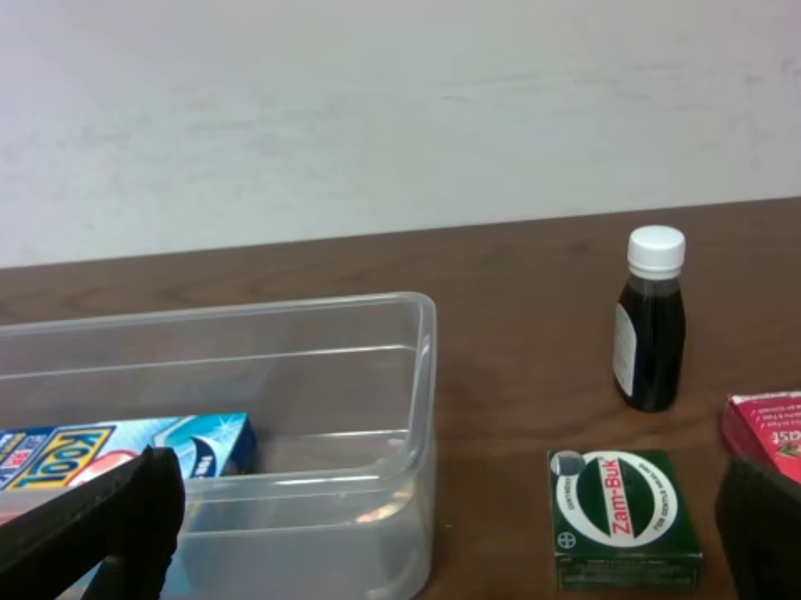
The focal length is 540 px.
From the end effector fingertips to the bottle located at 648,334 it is two hundred forty-five millimetres.
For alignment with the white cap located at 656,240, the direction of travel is right.
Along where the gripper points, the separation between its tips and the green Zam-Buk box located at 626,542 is one hundred one millimetres.
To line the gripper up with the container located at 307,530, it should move fifty-four millimetres to the left and ninety-four millimetres down.
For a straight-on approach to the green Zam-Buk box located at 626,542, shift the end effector seventy-eight millimetres to the right and one hundred twenty-six millimetres down.
